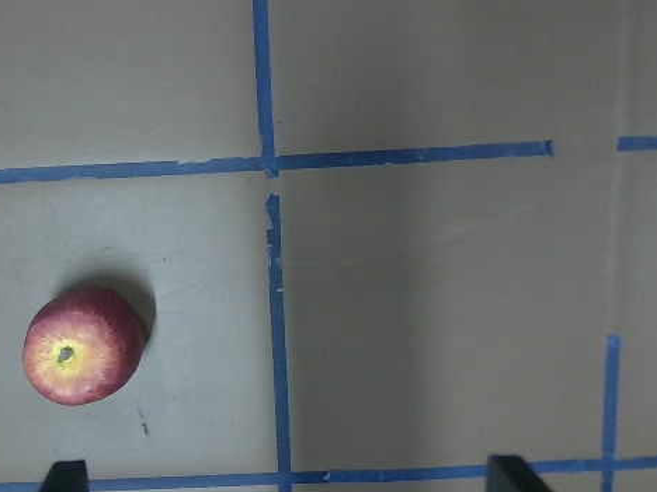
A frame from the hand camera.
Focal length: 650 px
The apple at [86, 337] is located 27.3 centimeters from the end effector's fingertips.
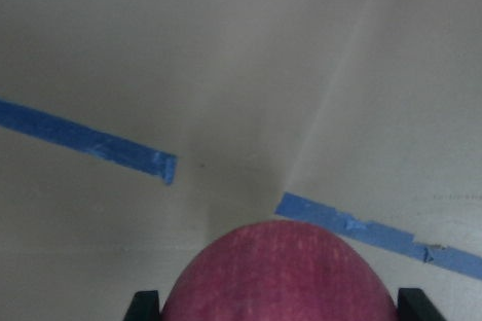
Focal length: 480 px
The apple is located 3.8 centimeters from the end effector's fingertips.
